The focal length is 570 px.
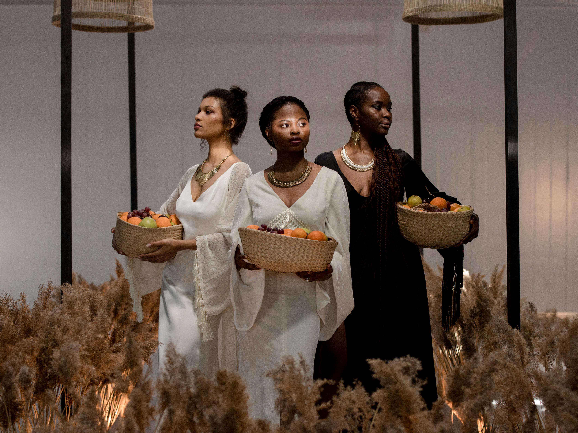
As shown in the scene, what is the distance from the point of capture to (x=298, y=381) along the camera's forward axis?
168 cm

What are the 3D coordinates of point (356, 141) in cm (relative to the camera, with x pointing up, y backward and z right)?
(43, -324, 38)

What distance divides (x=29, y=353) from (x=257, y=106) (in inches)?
184

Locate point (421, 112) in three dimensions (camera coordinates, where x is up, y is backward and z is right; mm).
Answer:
(1259, -6917, 1609)

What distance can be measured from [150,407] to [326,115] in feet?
17.5

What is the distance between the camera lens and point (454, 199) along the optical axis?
10.4ft

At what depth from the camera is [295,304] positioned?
279cm

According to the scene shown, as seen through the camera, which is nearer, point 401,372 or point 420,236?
point 401,372

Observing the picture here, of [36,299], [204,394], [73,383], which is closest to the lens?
[204,394]

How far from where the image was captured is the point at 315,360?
3035 millimetres

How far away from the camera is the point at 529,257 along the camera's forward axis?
688 cm

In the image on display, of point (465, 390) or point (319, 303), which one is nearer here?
point (465, 390)

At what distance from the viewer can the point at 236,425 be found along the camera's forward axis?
5.19 feet

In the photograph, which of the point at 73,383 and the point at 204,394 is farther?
the point at 73,383

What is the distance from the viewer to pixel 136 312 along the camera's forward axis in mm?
3637

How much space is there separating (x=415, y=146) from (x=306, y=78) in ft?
8.22

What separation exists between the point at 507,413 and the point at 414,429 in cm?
74

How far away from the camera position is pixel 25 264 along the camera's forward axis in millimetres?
6967

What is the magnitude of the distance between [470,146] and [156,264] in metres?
4.66

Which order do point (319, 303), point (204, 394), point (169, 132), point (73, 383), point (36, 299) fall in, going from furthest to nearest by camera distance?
point (169, 132)
point (36, 299)
point (319, 303)
point (73, 383)
point (204, 394)

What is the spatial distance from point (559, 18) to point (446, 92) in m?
1.59

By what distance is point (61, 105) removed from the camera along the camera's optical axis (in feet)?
10.6

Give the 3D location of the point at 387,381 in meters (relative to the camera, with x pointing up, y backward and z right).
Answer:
(-0.48, -1.66, 0.29)
